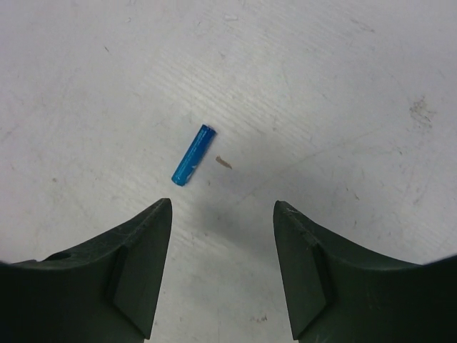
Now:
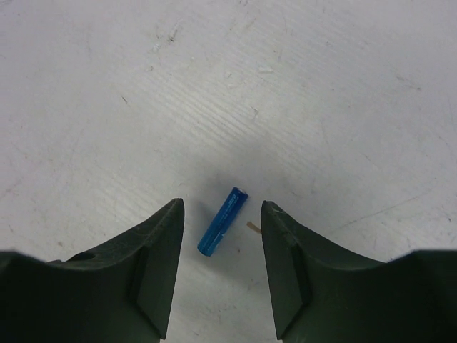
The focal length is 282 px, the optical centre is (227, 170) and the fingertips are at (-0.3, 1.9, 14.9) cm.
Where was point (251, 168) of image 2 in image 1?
[219, 108]
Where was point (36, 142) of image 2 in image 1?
[31, 89]
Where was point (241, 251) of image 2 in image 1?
[211, 184]
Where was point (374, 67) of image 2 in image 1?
[330, 11]
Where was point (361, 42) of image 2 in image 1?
out of view
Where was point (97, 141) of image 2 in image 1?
[84, 87]
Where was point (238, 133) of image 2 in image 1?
[206, 77]
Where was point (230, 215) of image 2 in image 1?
[199, 149]
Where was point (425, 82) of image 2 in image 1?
[378, 25]
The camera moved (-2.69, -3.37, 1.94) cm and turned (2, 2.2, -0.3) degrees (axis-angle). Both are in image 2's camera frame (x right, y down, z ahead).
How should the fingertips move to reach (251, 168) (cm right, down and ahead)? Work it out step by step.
In image 1: (219, 108)
Lens distortion: small
With the camera's turn undone = (219, 108) rotated by (-2, -2.2, 0.3) degrees = (209, 118)
Parallax in y = 118 - 168 = -50 px
Pixels from centre = 118 - 170 = -52 px
Depth = (focal length · move down - pixels from centre · move ahead) / parallax = (282 · (-3.37) - (-52) · 1.94) / (-50) = (-950.34 - (-100.88)) / (-50) = -849.46 / (-50) = 17.0 cm
Right of the camera = (x - centre x) · depth / focal length = (251 - 227) · 17.0 / 282 = 1.4 cm
Down from the camera = (y - centre y) · depth / focal length = (168 - 170) · 17.0 / 282 = -0.1 cm
From the fingertips = (right, down, depth) - fingertips = (1.4, -0.1, 17.0) - (-0.3, 1.9, 14.9) = (1.7, -2.0, 2.1) cm
Between the fingers? no
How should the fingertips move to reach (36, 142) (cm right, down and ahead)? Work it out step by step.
In image 1: (31, 89)
Lens distortion: small
With the camera's turn undone = (31, 89) rotated by (-2, -2.2, 0.3) degrees = (17, 96)
Parallax in y = 96 - 142 = -46 px
Pixels from centre = 96 - 170 = -74 px
Depth = (focal length · move down - pixels from centre · move ahead) / parallax = (282 · (-3.37) - (-74) · 1.94) / (-46) = (-950.34 - (-143.56)) / (-46) = -806.78 / (-46) = 17.5 cm
Right of the camera ≈ -12.0 cm
Down from the camera ≈ -1.8 cm
From the fingertips = (right, down, depth) - fingertips = (-12.0, -1.8, 17.5) - (-0.3, 1.9, 14.9) = (-11.7, -3.7, 2.6) cm
Between the fingers? no
